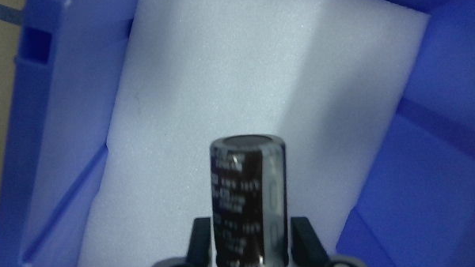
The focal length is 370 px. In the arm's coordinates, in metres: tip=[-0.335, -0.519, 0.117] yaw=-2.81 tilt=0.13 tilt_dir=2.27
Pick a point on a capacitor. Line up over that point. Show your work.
Capacitor: pixel (248, 182)
Spot straight below the gripper: (251, 239)
Offset right in the picture: about -0.003 m
Offset up in the picture: about 0.033 m
Picture right, in the arm's axes = (cos(yaw), sin(yaw)) = (cos(-2.81), sin(-2.81)) = (-0.946, -0.326)
Picture up, in the arm's axes = (-sin(yaw), cos(yaw)) = (0.326, -0.946)
Move = offset right * picture right + offset up * picture up = -0.003 * (-0.946, -0.326) + 0.033 * (0.326, -0.946) = (0.014, -0.030) m
Target = tip + move = (-0.335, -0.519) + (0.014, -0.030) = (-0.321, -0.549) m
Length of the move = sqrt(0.014^2 + (-0.030)^2) = 0.033 m
Lined up before moving (within 0.02 m)? 0.033 >= 0.02, so no
